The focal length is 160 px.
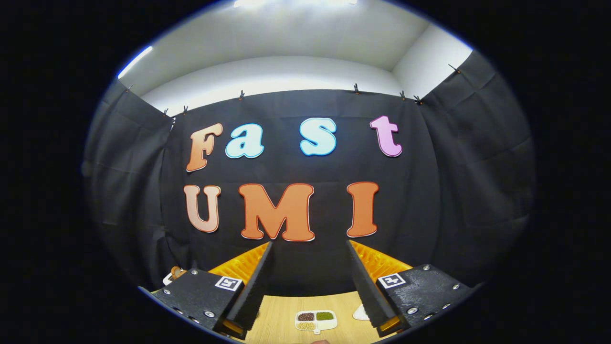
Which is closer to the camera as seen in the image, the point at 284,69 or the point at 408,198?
the point at 408,198

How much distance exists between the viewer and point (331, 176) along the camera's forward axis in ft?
2.334

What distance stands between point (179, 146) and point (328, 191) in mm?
1056

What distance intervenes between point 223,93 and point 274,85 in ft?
1.588

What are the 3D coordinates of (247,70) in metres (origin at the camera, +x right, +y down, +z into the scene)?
(-0.664, -1.316, 1.181)

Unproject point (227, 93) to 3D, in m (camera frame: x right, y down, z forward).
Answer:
(-0.740, -0.878, 1.074)

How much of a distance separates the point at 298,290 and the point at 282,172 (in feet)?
2.315

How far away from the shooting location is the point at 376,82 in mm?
1338

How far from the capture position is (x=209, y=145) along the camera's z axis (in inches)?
30.64

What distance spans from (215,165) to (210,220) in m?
0.348

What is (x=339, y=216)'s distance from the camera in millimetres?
671

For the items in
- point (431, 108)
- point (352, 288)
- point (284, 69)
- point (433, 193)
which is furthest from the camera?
point (284, 69)

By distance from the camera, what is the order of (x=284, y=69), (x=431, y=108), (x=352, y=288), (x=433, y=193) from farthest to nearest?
1. (x=284, y=69)
2. (x=431, y=108)
3. (x=433, y=193)
4. (x=352, y=288)

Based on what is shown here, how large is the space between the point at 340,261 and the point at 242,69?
207.1cm

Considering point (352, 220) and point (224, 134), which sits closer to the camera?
point (352, 220)

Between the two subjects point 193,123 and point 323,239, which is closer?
point 323,239

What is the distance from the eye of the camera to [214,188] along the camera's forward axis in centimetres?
71.9

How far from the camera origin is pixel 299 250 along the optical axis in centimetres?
64.5

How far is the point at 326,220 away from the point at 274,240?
10.33 inches

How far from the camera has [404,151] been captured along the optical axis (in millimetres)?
744

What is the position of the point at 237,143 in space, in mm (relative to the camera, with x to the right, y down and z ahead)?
(-383, -213, 762)

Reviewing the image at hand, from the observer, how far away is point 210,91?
1.073 meters

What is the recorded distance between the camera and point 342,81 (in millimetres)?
1268
